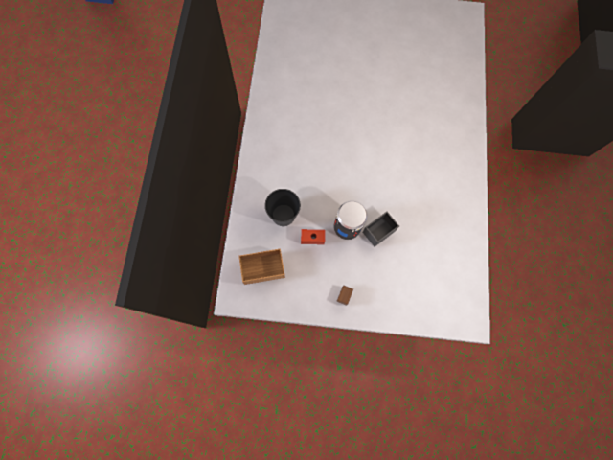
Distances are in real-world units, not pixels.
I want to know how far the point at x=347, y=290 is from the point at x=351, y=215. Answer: around 19.2 cm
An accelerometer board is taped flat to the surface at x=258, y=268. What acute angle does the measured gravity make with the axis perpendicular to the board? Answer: around 0 degrees
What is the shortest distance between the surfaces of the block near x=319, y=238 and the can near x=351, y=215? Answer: around 2.8 cm
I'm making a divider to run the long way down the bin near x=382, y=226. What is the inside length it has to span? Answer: around 6.8 cm
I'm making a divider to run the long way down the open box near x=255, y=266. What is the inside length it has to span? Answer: around 10.2 cm
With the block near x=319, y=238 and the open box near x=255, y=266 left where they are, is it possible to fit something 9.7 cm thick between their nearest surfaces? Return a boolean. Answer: false
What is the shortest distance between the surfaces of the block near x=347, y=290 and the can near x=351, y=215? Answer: around 12.6 cm
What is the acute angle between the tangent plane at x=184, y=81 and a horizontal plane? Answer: around 90 degrees
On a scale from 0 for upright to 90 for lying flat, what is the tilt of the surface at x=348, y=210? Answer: around 90 degrees
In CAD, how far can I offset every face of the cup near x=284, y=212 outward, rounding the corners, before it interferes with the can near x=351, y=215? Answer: around 9.4 cm
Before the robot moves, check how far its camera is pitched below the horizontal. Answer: around 74 degrees
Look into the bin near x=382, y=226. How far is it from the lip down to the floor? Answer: around 4.7 cm
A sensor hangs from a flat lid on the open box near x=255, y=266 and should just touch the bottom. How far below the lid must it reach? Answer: around 4.3 cm
